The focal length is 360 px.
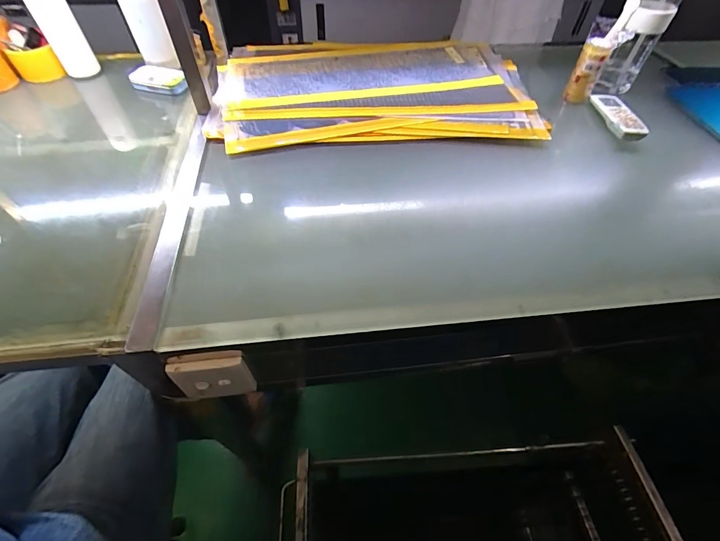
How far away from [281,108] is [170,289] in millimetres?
408

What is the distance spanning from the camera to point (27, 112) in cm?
70.8

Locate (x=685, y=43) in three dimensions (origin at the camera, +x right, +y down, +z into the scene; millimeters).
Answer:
(751, -524, 821)

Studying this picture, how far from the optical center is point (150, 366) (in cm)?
41.4

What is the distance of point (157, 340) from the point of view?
1.293 ft

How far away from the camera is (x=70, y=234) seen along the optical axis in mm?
829

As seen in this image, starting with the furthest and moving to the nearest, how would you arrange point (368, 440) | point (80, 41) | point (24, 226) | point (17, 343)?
1. point (368, 440)
2. point (24, 226)
3. point (80, 41)
4. point (17, 343)

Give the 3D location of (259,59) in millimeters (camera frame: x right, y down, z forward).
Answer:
(-213, -447, 756)

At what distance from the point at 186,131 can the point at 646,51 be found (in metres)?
0.92

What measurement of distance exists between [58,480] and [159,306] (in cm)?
22.4

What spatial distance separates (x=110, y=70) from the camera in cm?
72.8

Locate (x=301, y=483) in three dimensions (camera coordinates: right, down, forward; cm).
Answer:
(-9.5, 34.2, 57.3)

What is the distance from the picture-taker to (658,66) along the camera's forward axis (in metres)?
0.83

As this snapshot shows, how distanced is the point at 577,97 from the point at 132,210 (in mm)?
1022

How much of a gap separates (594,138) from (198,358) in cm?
88.8

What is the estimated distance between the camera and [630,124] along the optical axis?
2.098 ft

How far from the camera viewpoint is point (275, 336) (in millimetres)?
400

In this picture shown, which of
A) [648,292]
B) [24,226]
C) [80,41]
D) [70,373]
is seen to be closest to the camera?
[648,292]

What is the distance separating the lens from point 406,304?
436 millimetres

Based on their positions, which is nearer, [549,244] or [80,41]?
[80,41]

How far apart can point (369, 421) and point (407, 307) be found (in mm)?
737

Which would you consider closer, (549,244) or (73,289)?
(73,289)

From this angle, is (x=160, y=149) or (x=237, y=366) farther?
(x=160, y=149)
